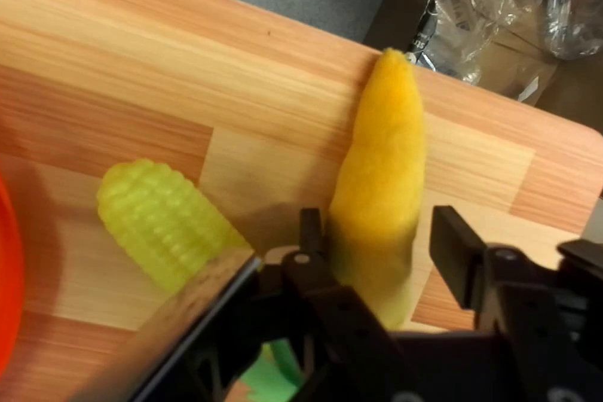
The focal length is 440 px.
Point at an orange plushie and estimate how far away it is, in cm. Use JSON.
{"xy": [382, 156], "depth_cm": 15.7}
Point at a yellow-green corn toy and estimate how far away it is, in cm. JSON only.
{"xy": [164, 222], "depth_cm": 14.8}
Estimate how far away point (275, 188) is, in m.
0.18
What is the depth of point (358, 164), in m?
0.16
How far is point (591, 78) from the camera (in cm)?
71.0
